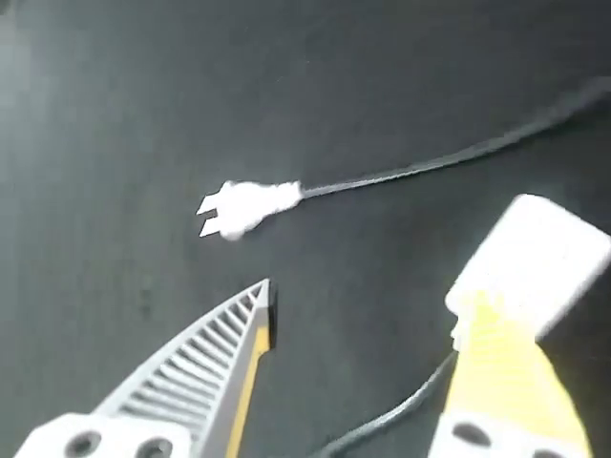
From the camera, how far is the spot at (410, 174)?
18.9 cm.
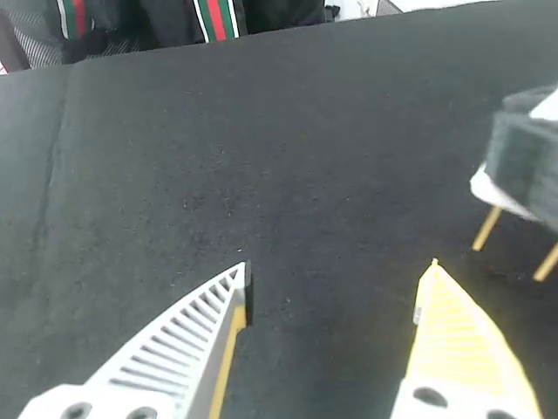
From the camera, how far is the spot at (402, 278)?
22.2 cm.
